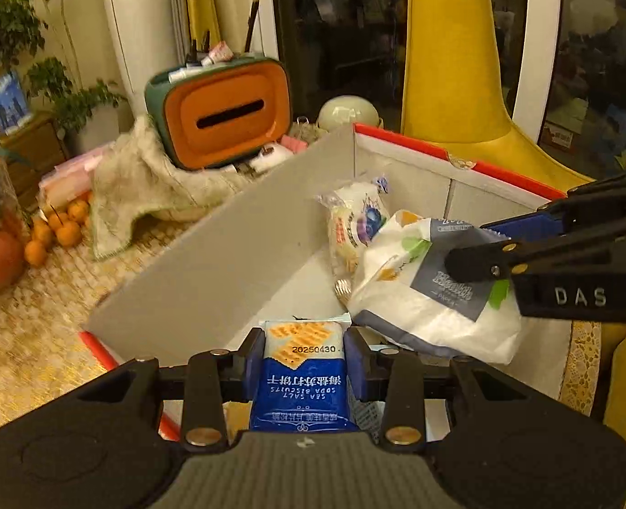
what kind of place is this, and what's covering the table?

It looks like a room in a home, with a patterned yellowish-tan cover on the table.

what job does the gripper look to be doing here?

It seems to be picking up or putting down a packaged snack.

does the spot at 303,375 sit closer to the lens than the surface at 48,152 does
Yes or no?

Yes.

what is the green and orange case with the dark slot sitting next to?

It's next to a pale crumpled cloth on the table.

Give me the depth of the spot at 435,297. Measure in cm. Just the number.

17.3

